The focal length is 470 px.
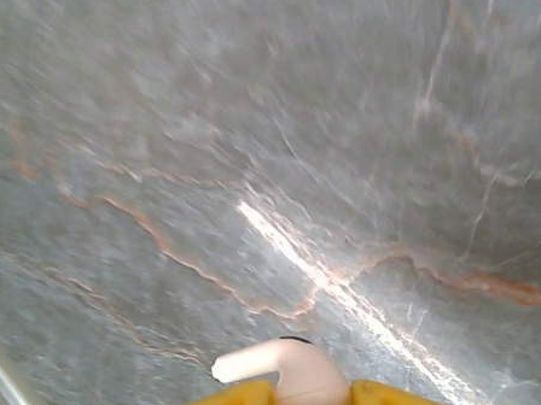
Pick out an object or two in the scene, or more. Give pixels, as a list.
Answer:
- pale earbud (283, 370)

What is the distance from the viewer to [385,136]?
133 millimetres

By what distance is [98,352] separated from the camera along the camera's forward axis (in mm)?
202

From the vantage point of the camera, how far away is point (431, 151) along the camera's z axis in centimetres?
12.7

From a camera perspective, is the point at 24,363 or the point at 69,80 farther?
the point at 24,363

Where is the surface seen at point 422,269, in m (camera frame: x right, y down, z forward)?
(0.043, 0.019, 0.131)

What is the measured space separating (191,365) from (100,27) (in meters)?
0.131

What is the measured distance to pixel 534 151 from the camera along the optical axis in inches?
4.50

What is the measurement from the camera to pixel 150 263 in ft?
0.599

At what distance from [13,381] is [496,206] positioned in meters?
0.233

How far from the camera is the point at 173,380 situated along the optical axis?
0.182 m

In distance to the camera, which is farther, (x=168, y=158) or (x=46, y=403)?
(x=46, y=403)

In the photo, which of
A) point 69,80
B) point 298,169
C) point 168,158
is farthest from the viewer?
point 69,80

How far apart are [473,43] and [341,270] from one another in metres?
0.073

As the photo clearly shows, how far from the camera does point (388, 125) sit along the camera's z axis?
0.435 ft

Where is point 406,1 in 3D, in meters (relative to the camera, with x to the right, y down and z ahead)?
(0.037, -0.055, 0.128)

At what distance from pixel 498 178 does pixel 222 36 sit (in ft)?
0.318

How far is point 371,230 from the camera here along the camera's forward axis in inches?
5.41
